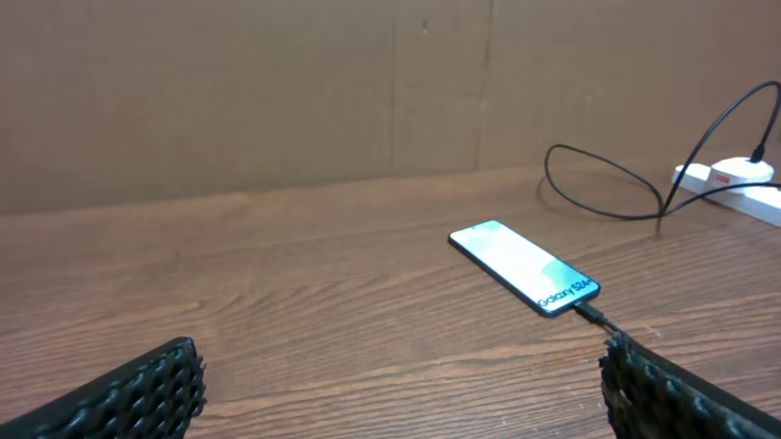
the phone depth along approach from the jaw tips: 10 inches.
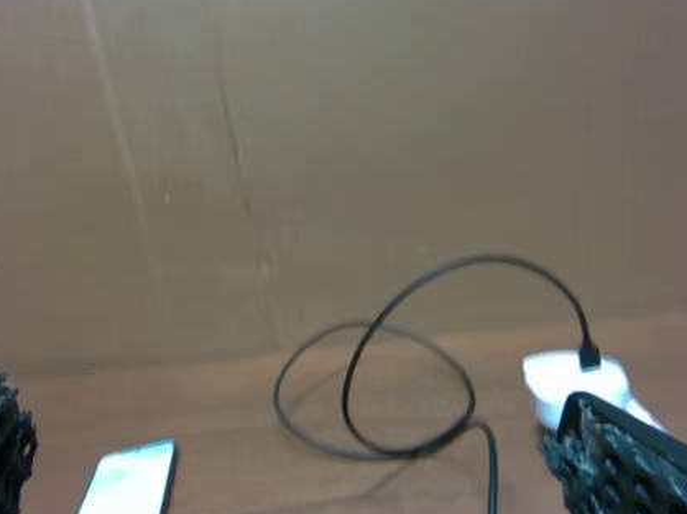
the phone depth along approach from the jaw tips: 9 inches.
